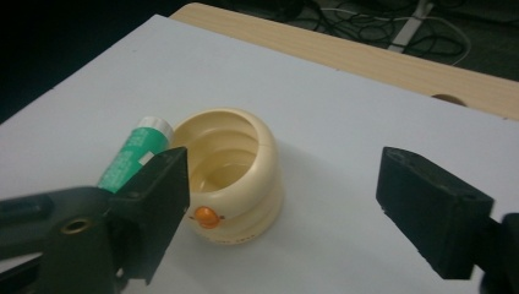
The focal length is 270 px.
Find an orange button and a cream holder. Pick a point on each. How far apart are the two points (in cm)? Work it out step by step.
Orange button: pixel (206, 217), depth ≈ 18.5 cm
Cream holder: pixel (225, 137), depth ≈ 26.6 cm
Gap across the image ≈ 5.8 cm
Depth gap = 26.6 - 18.5 = 8.1 cm
Distance = √(gap across the image² + depth gap²) = √(5.8² + 8.1²) = 10.0 cm
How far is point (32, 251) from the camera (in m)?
0.070
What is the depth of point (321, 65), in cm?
39.2
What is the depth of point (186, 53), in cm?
45.5
